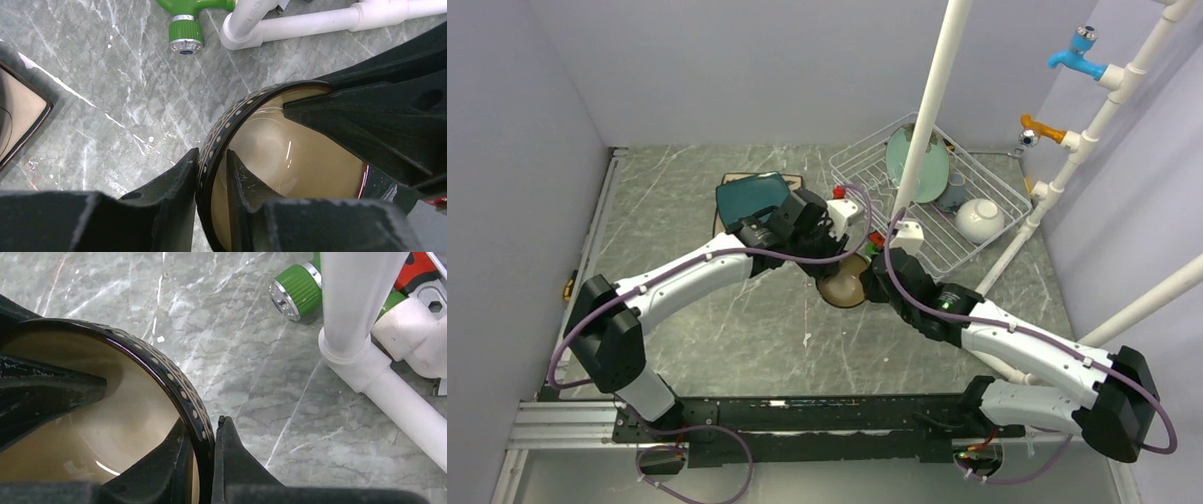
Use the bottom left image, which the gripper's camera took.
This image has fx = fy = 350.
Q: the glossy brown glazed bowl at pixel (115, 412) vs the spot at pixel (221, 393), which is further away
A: the spot at pixel (221, 393)
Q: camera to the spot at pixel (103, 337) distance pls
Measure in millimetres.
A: 121 mm.
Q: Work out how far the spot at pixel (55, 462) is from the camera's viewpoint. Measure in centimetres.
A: About 16.7 cm from the camera.
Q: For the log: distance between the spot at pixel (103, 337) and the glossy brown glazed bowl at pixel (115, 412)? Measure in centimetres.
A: Estimated: 6.2 cm.
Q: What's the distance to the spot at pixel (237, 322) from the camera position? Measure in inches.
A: I'd estimate 12.1 in.
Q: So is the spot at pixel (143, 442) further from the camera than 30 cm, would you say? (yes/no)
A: no
